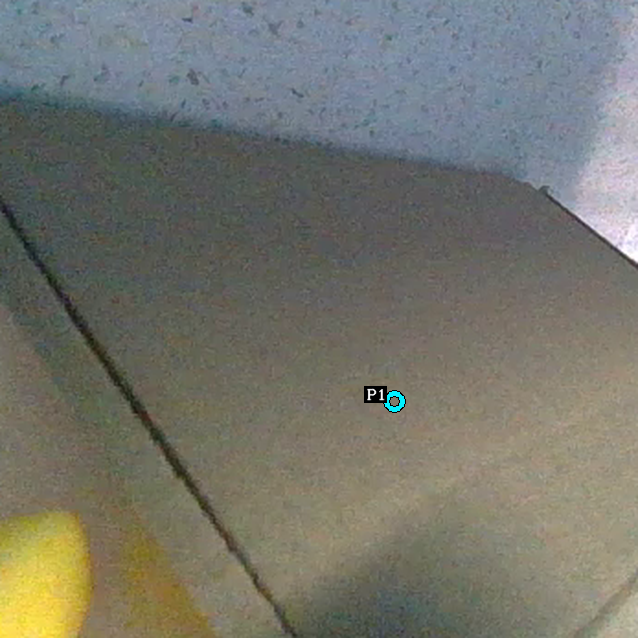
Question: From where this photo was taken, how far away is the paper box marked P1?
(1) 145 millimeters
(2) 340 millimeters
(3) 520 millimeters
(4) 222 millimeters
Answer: 1

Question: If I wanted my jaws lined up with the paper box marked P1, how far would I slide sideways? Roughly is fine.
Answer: left 9 millimeters

